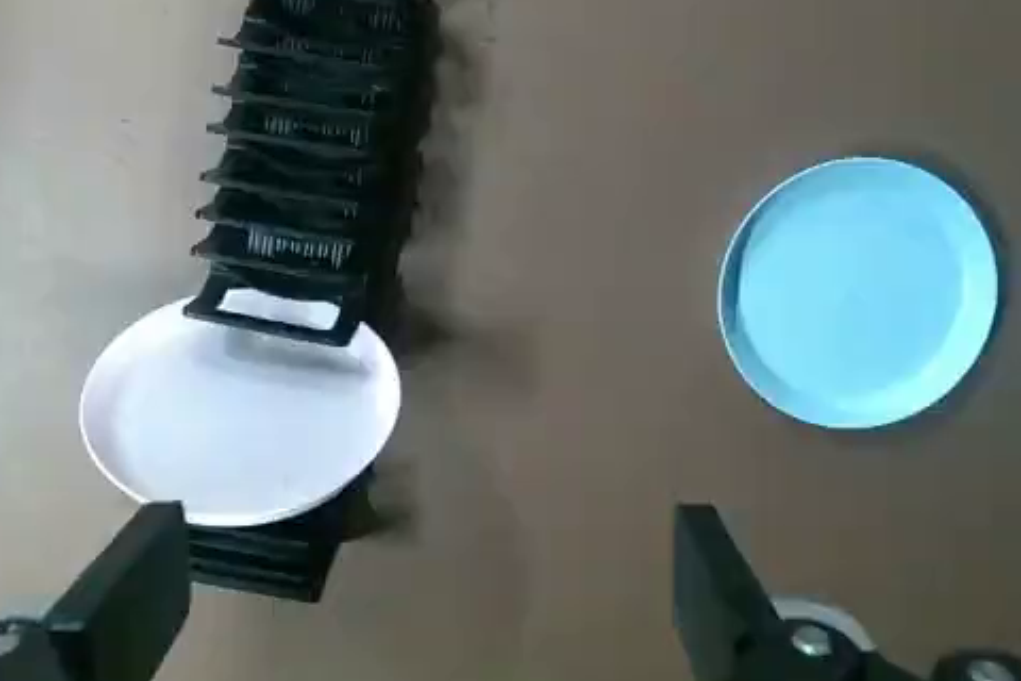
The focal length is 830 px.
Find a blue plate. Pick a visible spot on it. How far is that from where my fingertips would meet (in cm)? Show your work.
Where the fingertips would meet: at (436, 511), depth ≈ 15.6 cm
Blue plate: at (858, 273), depth ≈ 55.6 cm
Forward = object depth - fingertip depth = 55.6 - 15.6 = 40.0 cm
Right of the fingertips ≈ 26.4 cm
Down from the fingertips ≈ -2.0 cm
Total distance = √(forward² + right² + down²) = √(40.0² + 26.4² + (-2.0)²) = 48.0 cm
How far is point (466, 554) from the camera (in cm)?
59.9
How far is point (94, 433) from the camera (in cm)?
45.4
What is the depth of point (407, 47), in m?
0.53
